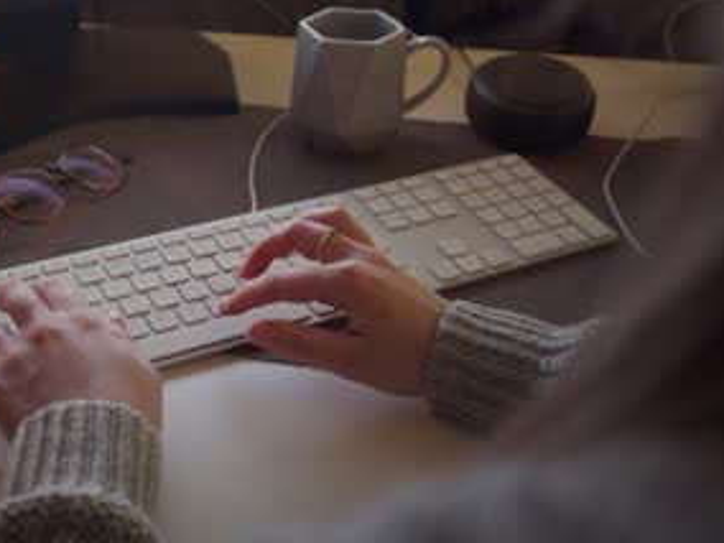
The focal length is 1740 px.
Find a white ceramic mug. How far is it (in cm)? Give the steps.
Location: (358, 77)
Endpoints: (314, 141), (396, 21)
Span in pixels = √((396 - 314)² + (141 - 21)²) = 145 px
Real span ≈ 9.7 cm
Distance from the camera = focal length × real span / span in pixels = 1740 × 9.7 / 145 = 116.4 cm
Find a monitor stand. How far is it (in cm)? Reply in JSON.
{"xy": [59, 80], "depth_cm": 125.0}
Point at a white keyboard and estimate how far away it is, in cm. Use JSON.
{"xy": [393, 212], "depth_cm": 110.0}
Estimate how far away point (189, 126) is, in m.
1.225
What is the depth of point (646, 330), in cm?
66.2
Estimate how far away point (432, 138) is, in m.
1.213
